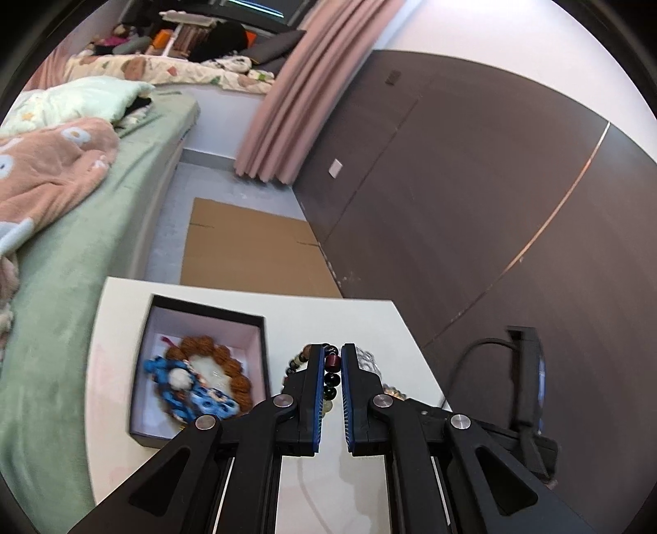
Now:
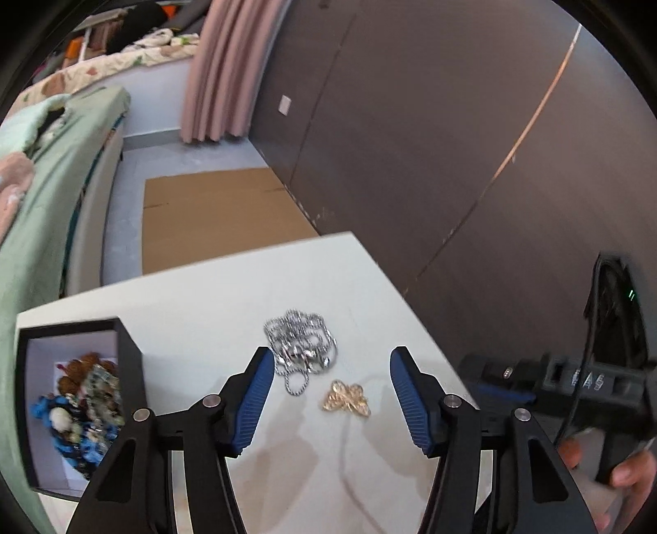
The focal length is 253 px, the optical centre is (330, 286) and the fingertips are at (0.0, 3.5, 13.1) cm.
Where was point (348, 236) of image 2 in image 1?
[388, 304]
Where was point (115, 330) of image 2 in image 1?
[258, 326]
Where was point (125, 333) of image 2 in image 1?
[261, 332]
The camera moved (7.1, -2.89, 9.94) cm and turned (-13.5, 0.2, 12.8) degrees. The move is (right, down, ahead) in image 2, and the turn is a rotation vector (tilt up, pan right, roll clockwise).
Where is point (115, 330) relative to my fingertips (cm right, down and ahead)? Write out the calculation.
Match in image 1: (258, 326)
Lens distortion: too large to triangulate
Estimated depth ≈ 11.2 cm
Right of the camera ≈ -13.3 cm
Down from the camera ≈ 2.7 cm
Offset = (right, down, depth) − fingertips = (-13.3, 2.7, 11.2) − (0.0, 3.5, 13.1) = (-13.3, -0.8, -1.9) cm
Would the fingertips close on that exact spot? no
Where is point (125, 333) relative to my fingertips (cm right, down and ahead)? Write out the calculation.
Match in image 1: (261, 332)
Lens distortion: too large to triangulate
Estimated depth ≈ 12.1 cm
Right of the camera ≈ -13.2 cm
Down from the camera ≈ 3.0 cm
Offset = (right, down, depth) − fingertips = (-13.2, 3.0, 12.1) − (0.0, 3.5, 13.1) = (-13.2, -0.5, -1.0) cm
Would the fingertips close on that exact spot? no
